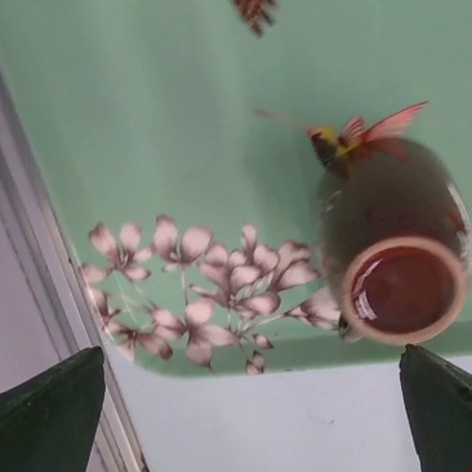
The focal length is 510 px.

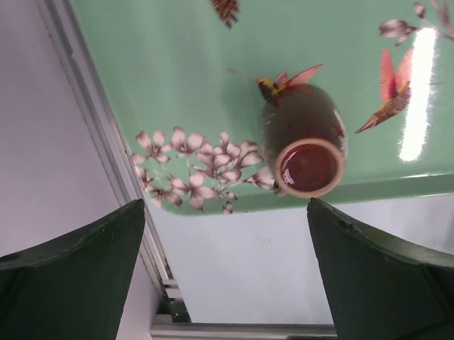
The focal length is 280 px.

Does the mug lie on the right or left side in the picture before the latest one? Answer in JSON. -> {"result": "right"}
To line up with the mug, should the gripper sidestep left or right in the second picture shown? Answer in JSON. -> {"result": "right"}
